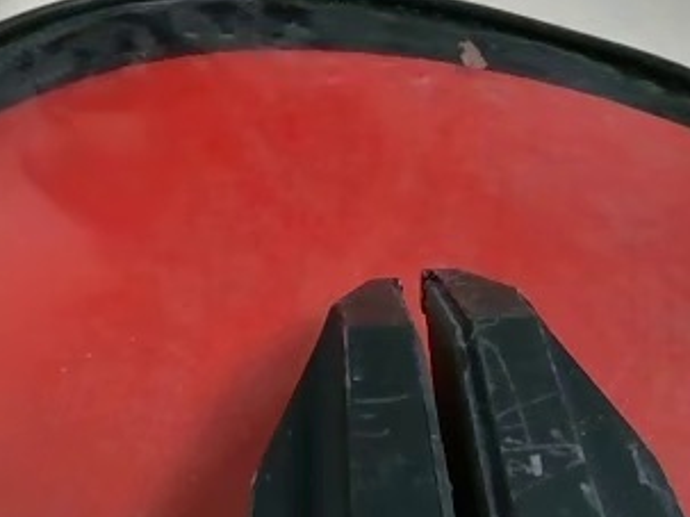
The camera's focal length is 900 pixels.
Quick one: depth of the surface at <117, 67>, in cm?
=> It's roughly 15.2 cm from the lens.
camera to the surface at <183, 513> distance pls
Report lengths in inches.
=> Estimated at 3.9 in.
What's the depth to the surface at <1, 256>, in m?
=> Close to 0.122 m.
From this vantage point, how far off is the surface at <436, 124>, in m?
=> 0.147 m.
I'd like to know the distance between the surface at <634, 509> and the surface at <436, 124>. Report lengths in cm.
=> It comes to 9.1 cm.
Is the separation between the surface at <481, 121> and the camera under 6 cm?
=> no
